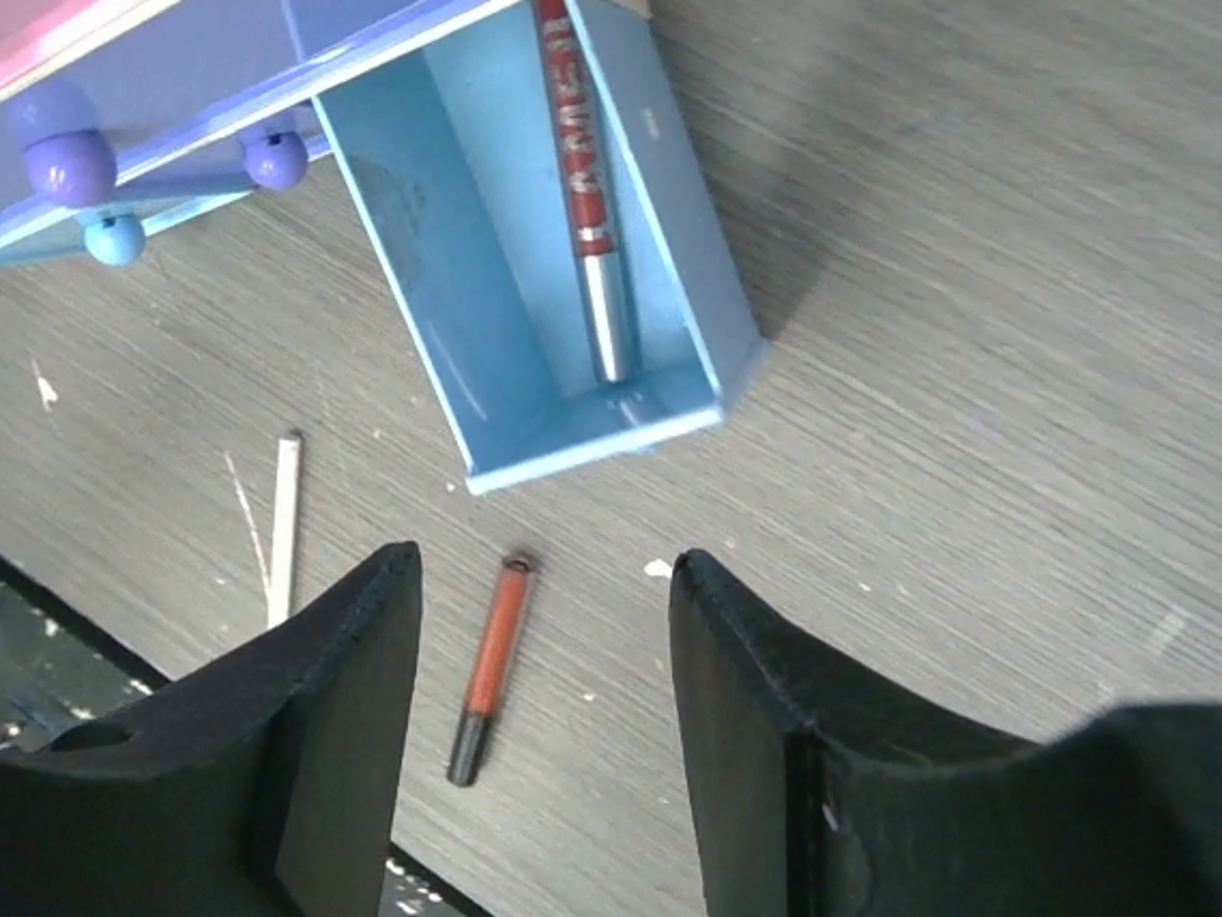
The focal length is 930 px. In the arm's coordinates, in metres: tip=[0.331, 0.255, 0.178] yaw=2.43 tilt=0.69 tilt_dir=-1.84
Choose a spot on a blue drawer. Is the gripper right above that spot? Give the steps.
Blue drawer: at (439, 121)
Going straight down, the gripper lands at: (661, 443)
Gap right in the picture ≈ -0.087 m
Gap up in the picture ≈ 0.082 m
Picture right, in the arm's axes = (cos(yaw), sin(yaw)) = (cos(2.43), sin(2.43)) = (-0.757, 0.653)
Picture up, in the arm's axes = (-sin(yaw), cos(yaw)) = (-0.653, -0.757)
Move = gap right × picture right + gap up × picture up = -0.087 × (-0.757, 0.653) + 0.082 × (-0.653, -0.757) = (0.012, -0.119) m
Target = tip + move = (0.331, 0.255) + (0.012, -0.119) = (0.343, 0.136) m
Length of the move = √(0.012² + (-0.119)²) = 0.120 m
Lined up (within 0.02 m)? 0.120 ≥ 0.02, so no
